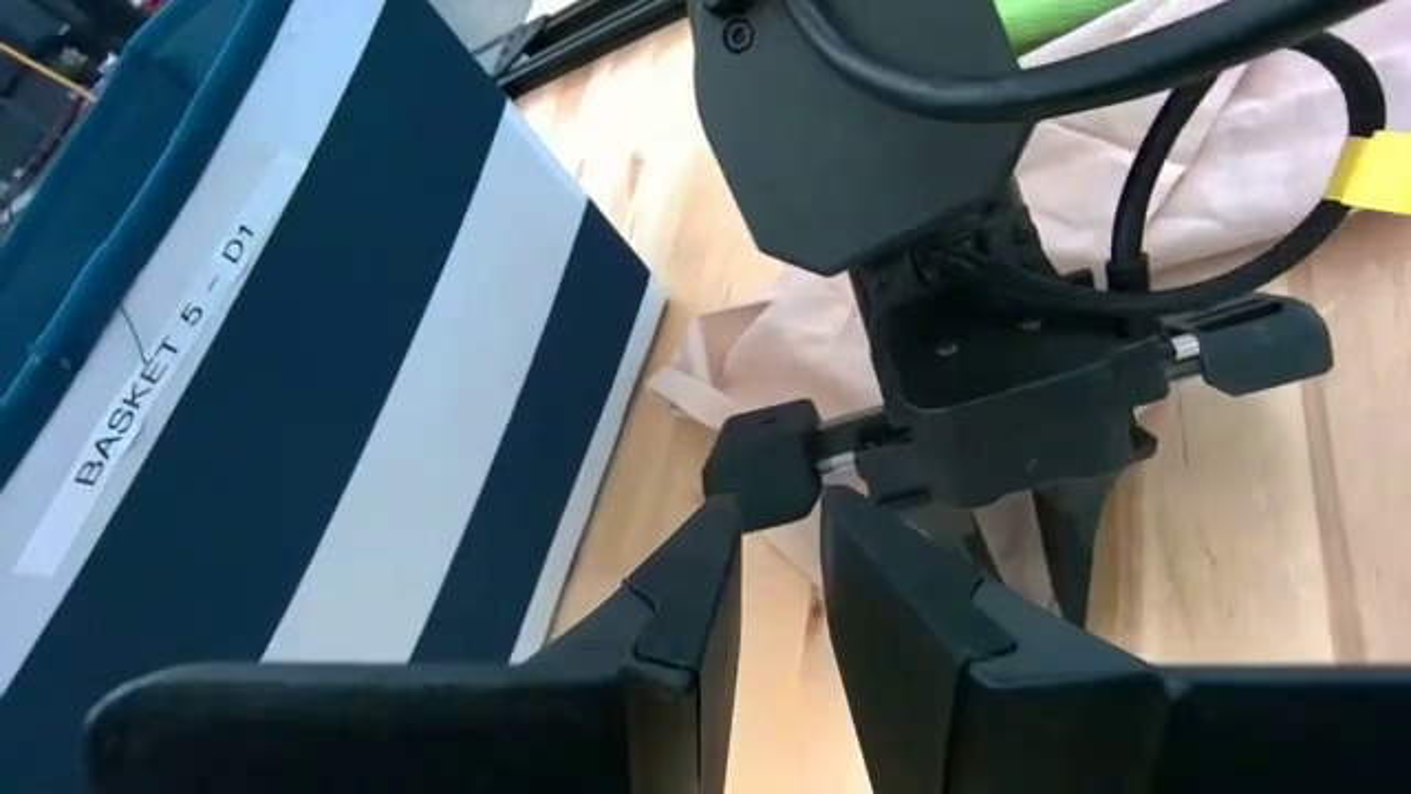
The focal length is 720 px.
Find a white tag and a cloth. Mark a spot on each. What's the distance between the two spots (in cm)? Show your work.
White tag: at (212, 290), depth ≈ 21.6 cm
Cloth: at (777, 351), depth ≈ 37.5 cm
Offset across the image ≈ 18.7 cm
Depth offset = 37.5 - 21.6 = 15.9 cm
Distance = √(offset across the image² + depth offset²) = √(18.7² + 15.9²) = 24.5 cm
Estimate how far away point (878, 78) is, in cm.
12.4
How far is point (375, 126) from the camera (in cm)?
25.5
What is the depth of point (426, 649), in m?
0.309
